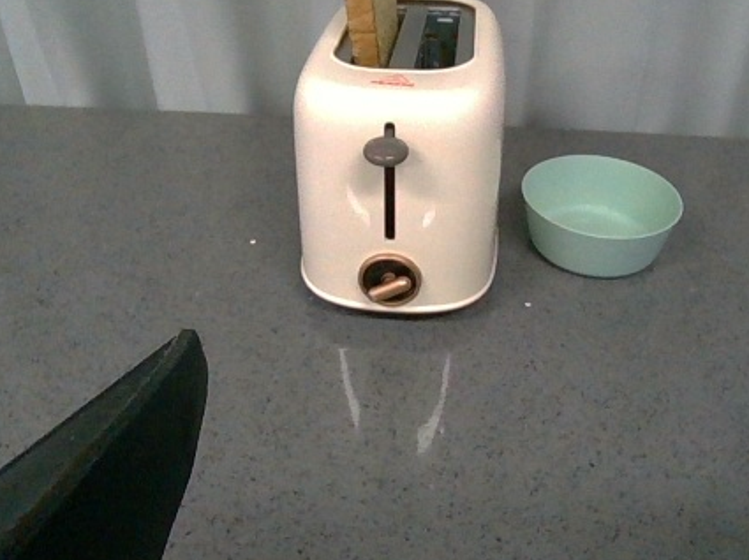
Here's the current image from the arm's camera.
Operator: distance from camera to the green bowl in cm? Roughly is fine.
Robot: Estimated at 58 centimetres.
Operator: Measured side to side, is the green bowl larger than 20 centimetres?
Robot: No.
